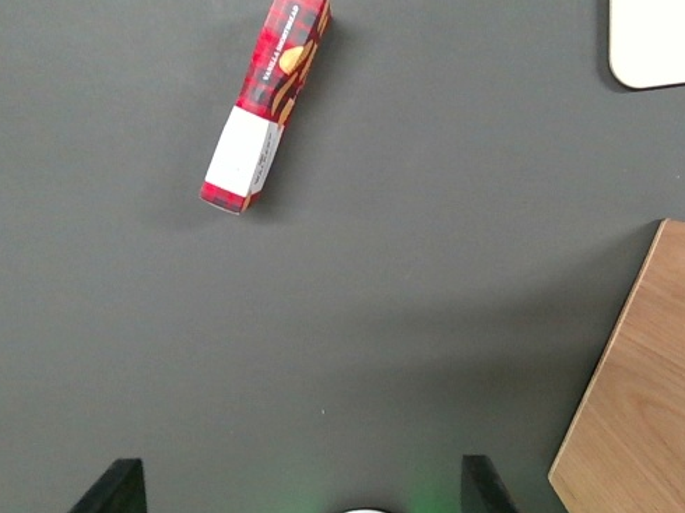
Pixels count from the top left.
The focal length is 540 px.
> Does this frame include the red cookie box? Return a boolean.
true
